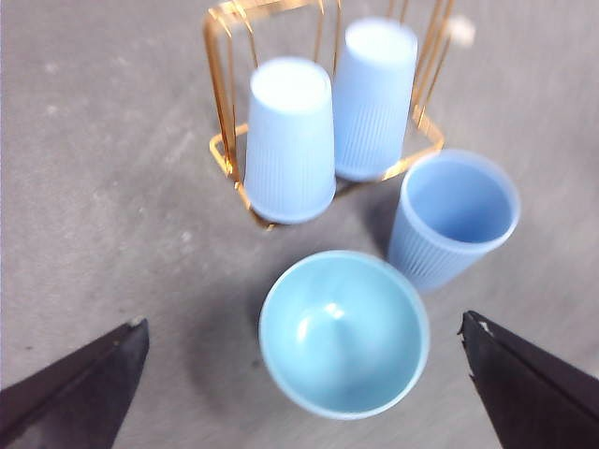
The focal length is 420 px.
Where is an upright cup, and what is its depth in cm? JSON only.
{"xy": [455, 217], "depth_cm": 36.1}
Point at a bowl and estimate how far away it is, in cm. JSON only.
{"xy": [343, 331], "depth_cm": 35.3}
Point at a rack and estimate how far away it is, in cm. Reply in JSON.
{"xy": [225, 103], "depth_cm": 35.2}
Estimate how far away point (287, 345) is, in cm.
33.3
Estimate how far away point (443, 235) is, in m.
0.38
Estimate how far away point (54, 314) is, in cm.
35.5
